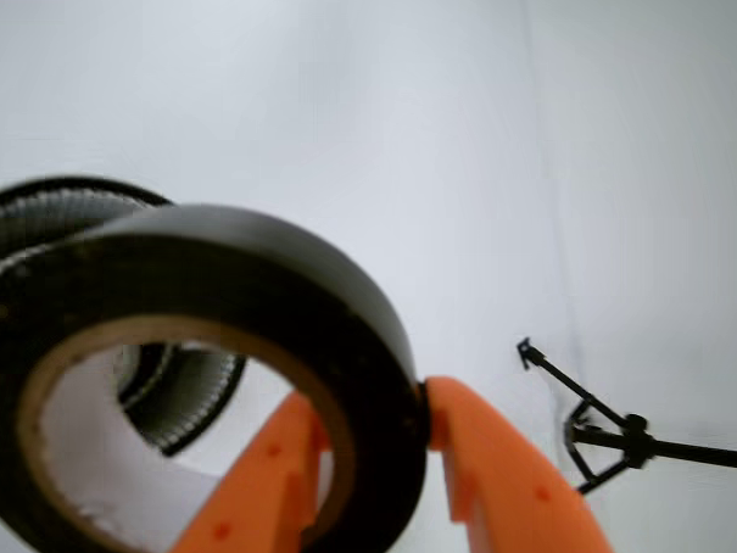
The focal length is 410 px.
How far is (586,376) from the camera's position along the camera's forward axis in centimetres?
51.7

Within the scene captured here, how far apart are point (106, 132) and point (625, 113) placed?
1.653 feet

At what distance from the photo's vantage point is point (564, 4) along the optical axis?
0.49 meters

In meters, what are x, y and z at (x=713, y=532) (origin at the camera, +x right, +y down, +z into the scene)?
(0.383, 0.285, 0.430)

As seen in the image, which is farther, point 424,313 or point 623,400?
point 623,400

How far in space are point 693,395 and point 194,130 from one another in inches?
21.50

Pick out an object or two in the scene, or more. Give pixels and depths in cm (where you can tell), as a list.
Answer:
- black tape roll (195,387)
- thin black stand (620,434): 42.6 cm

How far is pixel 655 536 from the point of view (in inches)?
18.61

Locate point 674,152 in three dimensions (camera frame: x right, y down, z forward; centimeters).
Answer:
(33.2, -13.5, 43.8)

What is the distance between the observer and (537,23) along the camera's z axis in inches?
20.23

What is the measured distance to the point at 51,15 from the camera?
0.725 feet

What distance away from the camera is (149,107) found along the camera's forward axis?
9.71 inches

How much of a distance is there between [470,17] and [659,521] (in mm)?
619

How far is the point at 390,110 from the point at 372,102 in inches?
0.82

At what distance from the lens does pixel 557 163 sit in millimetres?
519

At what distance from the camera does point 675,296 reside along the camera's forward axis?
0.45 metres

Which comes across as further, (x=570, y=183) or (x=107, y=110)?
(x=570, y=183)

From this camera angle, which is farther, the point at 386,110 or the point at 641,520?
the point at 641,520
